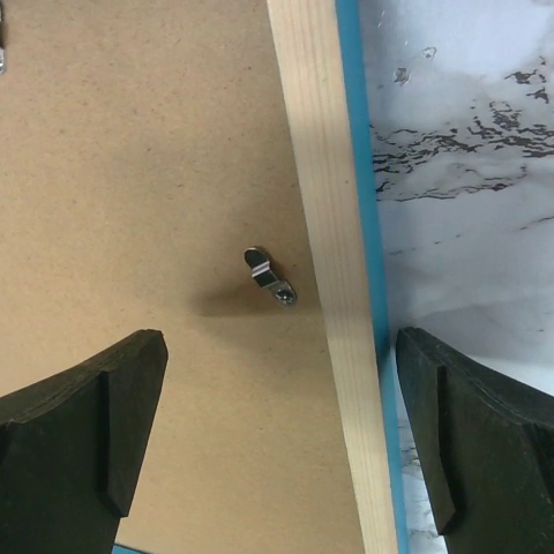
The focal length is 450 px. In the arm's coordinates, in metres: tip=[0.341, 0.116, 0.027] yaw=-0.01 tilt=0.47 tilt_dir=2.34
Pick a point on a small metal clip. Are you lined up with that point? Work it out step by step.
Small metal clip: at (257, 260)
Where the gripper would land: (292, 318)
Gap right in the image ≈ -0.011 m
Gap up in the image ≈ 0.022 m
Image right, in the arm's axes = (cos(yaw), sin(yaw)) = (cos(-0.01), sin(-0.01)) = (1.000, -0.010)
Image up, in the arm's axes = (-sin(yaw), cos(yaw)) = (0.010, 1.000)
Move = gap right × image right + gap up × image up = -0.011 × (1.000, -0.010) + 0.022 × (0.010, 1.000) = (-0.011, 0.022) m
New position = tip + move = (0.341, 0.116) + (-0.011, 0.022) = (0.330, 0.138) m
Length of the move = √((-0.011)² + 0.022²) = 0.025 m
Lined up (within 0.02 m)? 0.025 ≥ 0.02, so no
